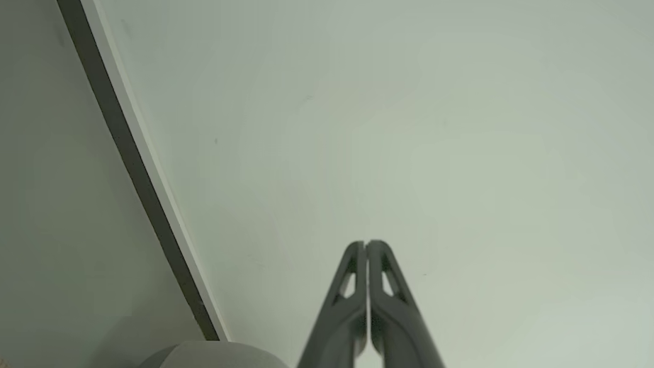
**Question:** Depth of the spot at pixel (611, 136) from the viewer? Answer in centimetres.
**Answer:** 57.1 centimetres.

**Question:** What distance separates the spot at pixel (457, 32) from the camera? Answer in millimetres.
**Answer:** 541 millimetres.

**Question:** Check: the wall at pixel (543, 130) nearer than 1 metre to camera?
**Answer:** Yes.

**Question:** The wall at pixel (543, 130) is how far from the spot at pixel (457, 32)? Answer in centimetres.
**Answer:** 22.9 centimetres.

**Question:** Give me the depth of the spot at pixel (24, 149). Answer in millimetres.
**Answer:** 532 millimetres.

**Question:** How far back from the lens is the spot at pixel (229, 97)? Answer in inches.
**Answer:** 25.1 inches.

